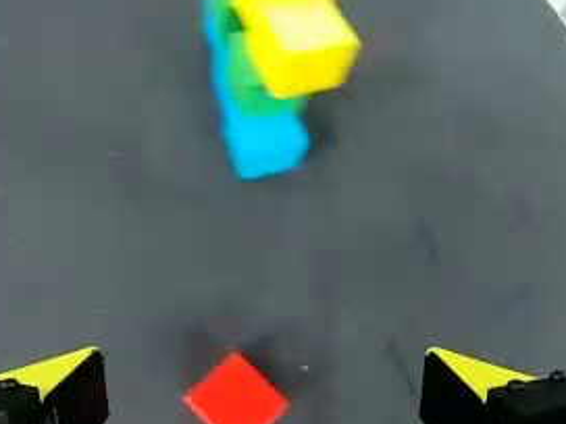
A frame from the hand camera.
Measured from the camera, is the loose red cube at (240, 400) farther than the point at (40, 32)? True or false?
False
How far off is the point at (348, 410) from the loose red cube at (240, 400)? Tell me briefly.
0.063 m or so.
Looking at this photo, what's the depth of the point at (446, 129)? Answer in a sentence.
It's roughly 0.265 m from the lens.
